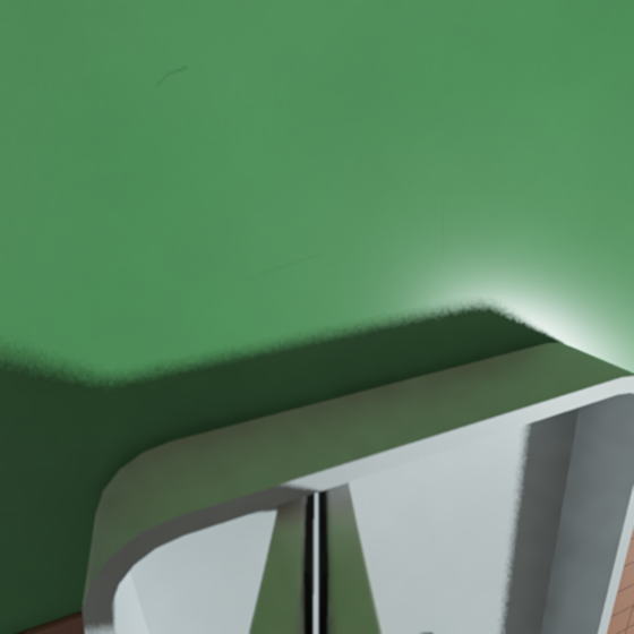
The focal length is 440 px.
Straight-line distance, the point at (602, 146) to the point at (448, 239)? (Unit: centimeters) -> 5.5 cm.
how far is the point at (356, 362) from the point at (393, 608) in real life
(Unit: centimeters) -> 9.6 cm.
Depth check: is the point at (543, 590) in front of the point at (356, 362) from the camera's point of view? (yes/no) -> No.
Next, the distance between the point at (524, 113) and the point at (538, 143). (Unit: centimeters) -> 0.9 cm.
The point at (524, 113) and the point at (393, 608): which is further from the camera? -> The point at (393, 608).
